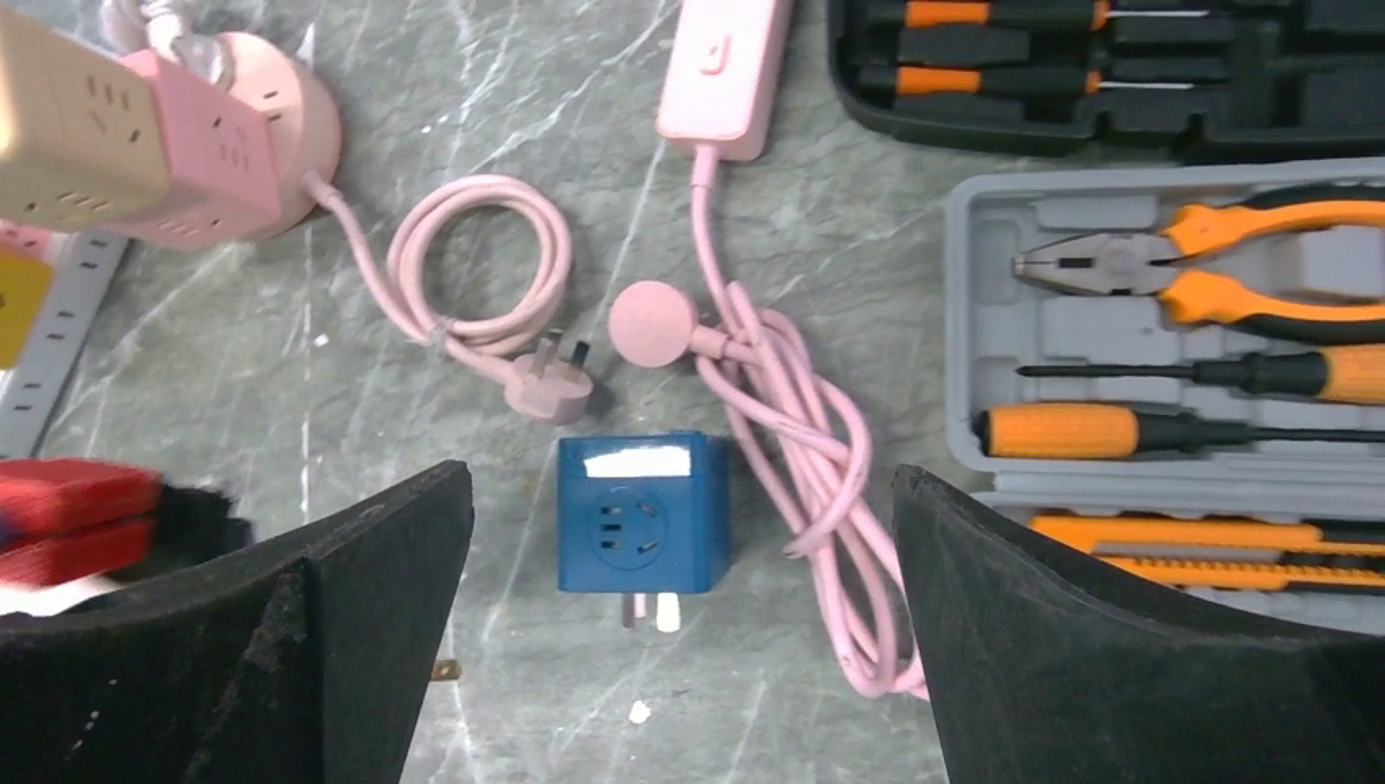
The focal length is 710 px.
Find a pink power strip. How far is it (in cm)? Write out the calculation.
Position in the image: (222, 204)
Edge pixels: (193, 249), (205, 81)
Apparent size = sqrt((205 - 193)^2 + (249 - 81)^2) = 168 px
Physical size ≈ 7.9 cm
Distance = focal length * physical size / apparent size = 710 * 7.9 / 168 = 33.4 cm
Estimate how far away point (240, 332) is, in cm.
37.4
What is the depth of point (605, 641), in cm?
32.2
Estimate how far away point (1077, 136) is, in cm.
27.3
